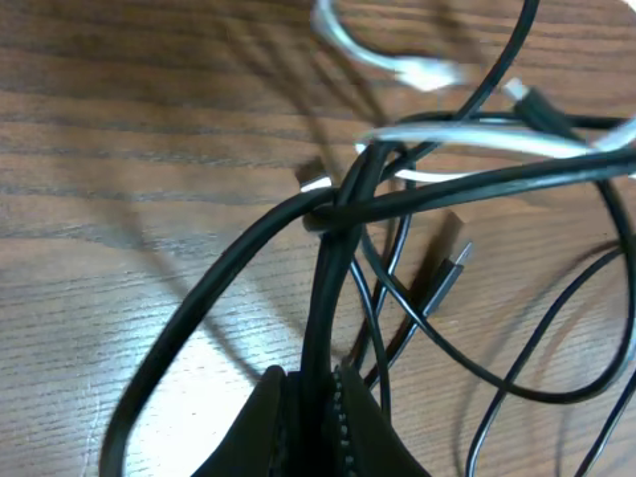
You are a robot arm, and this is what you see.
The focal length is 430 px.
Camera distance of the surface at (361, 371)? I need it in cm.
20.7

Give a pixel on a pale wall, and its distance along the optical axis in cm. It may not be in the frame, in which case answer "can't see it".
can't see it

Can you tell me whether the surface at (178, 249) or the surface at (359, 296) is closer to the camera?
surface at (178, 249)

